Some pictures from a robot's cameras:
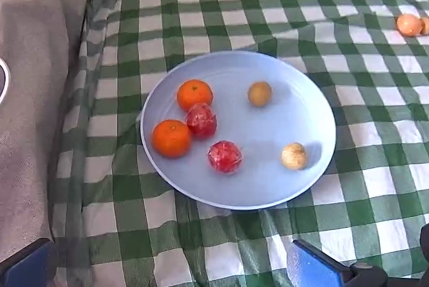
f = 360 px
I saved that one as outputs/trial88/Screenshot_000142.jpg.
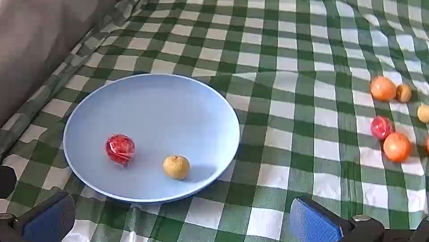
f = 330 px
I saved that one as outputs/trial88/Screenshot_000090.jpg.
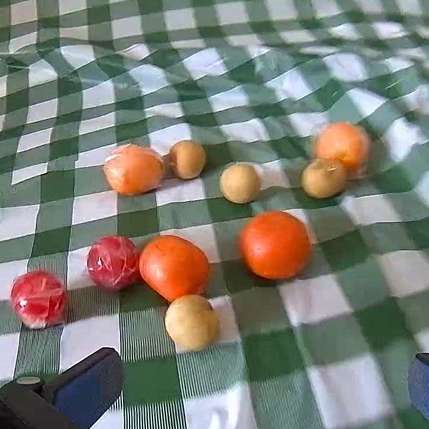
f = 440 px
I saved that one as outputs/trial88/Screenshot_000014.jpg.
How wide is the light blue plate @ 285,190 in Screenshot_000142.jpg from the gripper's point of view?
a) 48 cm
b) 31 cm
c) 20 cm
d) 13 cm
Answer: c
